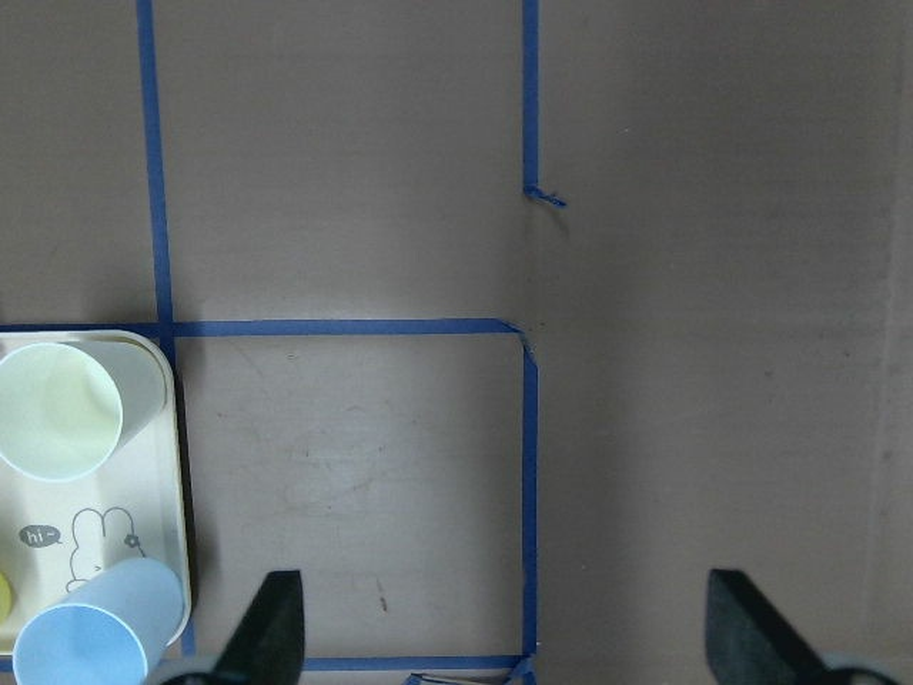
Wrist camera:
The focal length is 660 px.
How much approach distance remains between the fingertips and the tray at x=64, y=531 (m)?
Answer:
0.281m
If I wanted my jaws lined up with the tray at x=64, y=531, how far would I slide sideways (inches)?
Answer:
11.3in left
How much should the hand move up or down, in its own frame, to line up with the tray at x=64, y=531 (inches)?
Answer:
4.1in down
